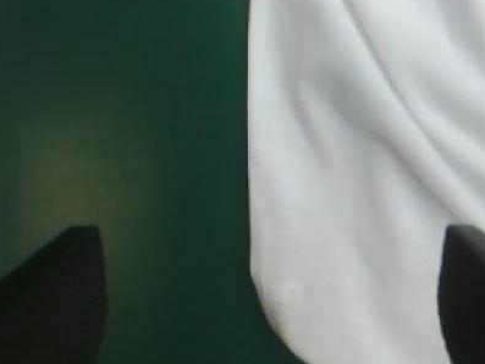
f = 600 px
The gripper tips — how far from the T-shirt at pixel (470, 66)?
about 17cm
